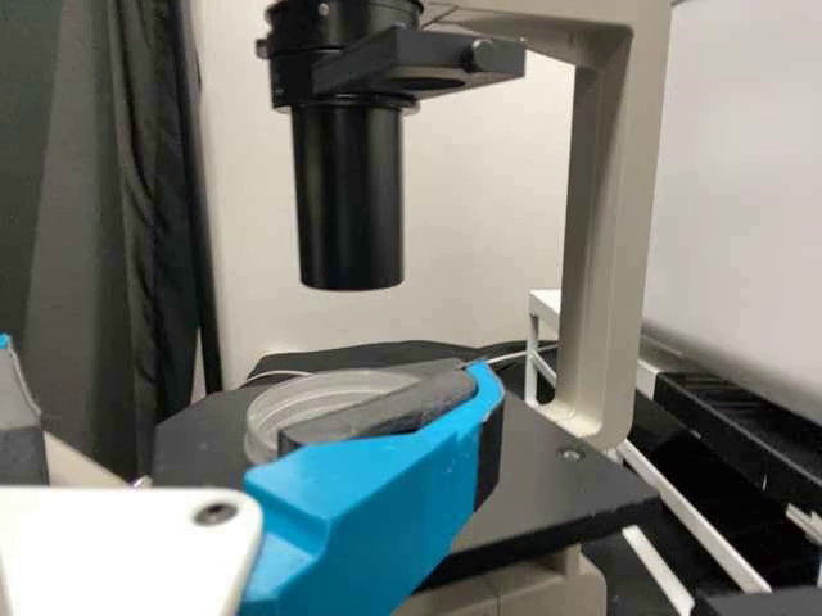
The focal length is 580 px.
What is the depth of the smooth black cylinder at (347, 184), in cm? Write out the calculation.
True size ≈ 6.6 cm
Opposite edges: (346, 102), (349, 289)
Size in the image = √((349 − 346)² + (289 − 102)²) = 187 px
Depth = focal length × true size / size in the image = 580 × 6.6 / 187 = 20.5 cm
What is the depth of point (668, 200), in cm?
39.3
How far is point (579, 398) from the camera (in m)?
0.313
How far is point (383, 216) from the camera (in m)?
0.213
